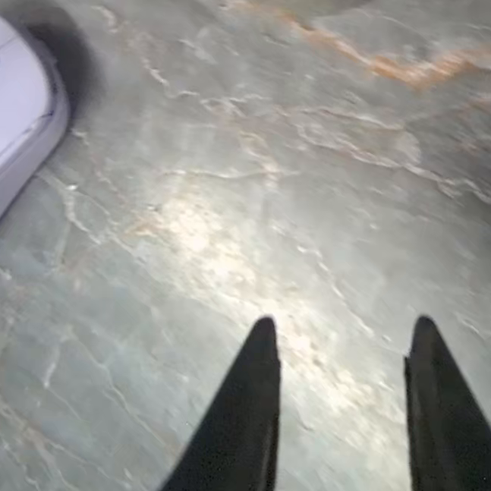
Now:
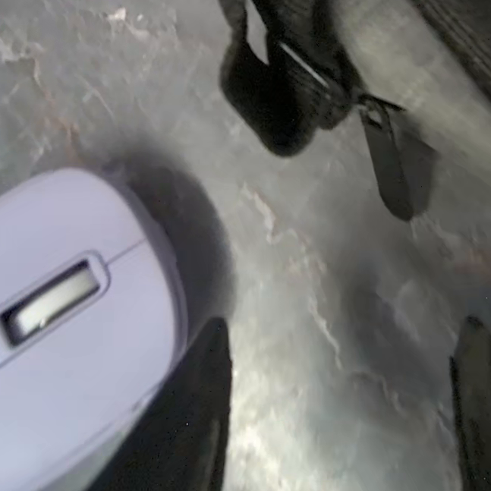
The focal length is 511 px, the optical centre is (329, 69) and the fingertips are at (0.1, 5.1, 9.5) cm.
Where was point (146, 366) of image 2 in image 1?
[29, 106]
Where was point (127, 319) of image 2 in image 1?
[11, 81]
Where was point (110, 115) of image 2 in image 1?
out of view
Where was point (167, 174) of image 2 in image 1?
[43, 12]
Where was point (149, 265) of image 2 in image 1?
[23, 50]
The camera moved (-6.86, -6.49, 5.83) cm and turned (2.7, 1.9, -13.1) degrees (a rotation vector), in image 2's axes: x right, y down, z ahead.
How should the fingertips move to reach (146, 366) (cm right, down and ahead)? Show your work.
Same point in image 1: (29, 106)
Lens distortion: small
Without the rotation = (29, 106) rotated by (-2.7, -1.9, 13.1) degrees = (2, 59)
Disparity in y = 59 - 366 = -307 px
Pixels from centre = 59 - 69 = -10 px
Depth = (focal length * move down - pixels from centre * move ahead) / disparity = (511 * (-6.49) - (-10) * 5.83) / (-307) = (-3316.39 - (-58.3)) / (-307) = -3258.09 / (-307) = 10.6 cm
Right of the camera ~ -3.8 cm
Down from the camera ~ 5.8 cm
Offset = (right, down, depth) - fingertips = (-3.8, 5.8, 10.6) - (0.1, 5.1, 9.5) = (-3.9, 0.7, 1.1) cm
If I closed now, would that point be between the fingertips? maybe
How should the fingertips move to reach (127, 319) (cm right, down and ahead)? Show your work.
Same point in image 1: (11, 81)
Lens distortion: small
Without the rotation = (11, 81) rotated by (-2.7, -1.9, 13.1) degrees = (-10, 30)
Disparity in y = 30 - 319 = -289 px
Pixels from centre = 30 - 69 = -39 px
Depth = (focal length * move down - pixels from centre * move ahead) / disparity = (511 * (-6.49) - (-39) * 5.83) / (-289) = (-3316.39 - (-227.37)) / (-289) = -3089.02 / (-289) = 10.7 cm
Right of the camera ~ -4.2 cm
Down from the camera ~ 4.9 cm
Offset = (right, down, depth) - fingertips = (-4.2, 4.9, 10.7) - (0.1, 5.1, 9.5) = (-4.3, -0.2, 1.2) cm
If I closed now, would that point be between the fingertips? maybe
